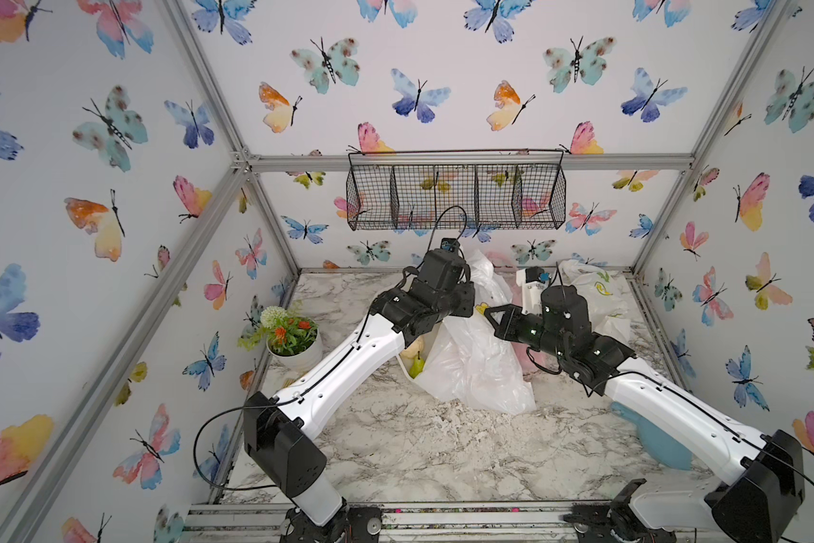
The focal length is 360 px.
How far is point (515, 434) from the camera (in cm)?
88.0
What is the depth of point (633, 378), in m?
0.509
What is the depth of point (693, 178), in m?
0.976
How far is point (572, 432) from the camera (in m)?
0.882
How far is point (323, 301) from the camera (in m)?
1.153
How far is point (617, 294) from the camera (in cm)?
116.8
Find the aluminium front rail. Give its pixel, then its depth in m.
(491, 525), 0.767 m
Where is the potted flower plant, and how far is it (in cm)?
(293, 343), 85.4 cm
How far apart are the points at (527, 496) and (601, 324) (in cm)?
45.8
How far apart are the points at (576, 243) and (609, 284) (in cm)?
18.2
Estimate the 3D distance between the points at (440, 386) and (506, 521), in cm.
31.6
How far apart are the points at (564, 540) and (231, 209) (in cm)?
104.3
